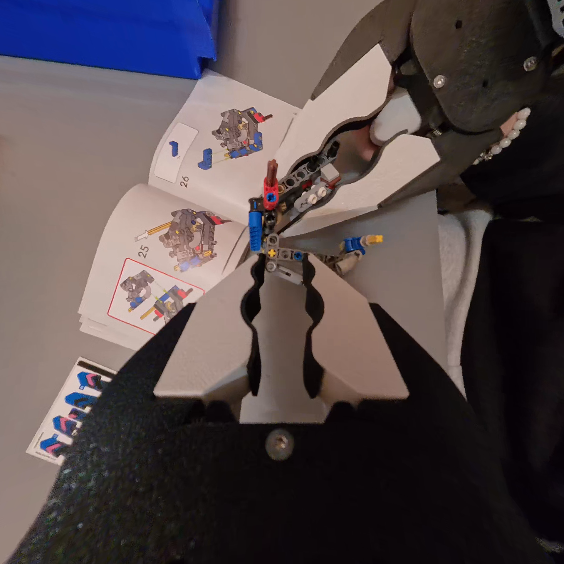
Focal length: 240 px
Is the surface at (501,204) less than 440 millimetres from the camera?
Yep

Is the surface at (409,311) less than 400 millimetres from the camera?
Yep

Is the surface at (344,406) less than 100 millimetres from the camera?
Yep

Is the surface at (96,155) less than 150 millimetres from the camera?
Nope

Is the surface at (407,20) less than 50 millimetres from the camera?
Nope

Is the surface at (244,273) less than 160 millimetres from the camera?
Yep

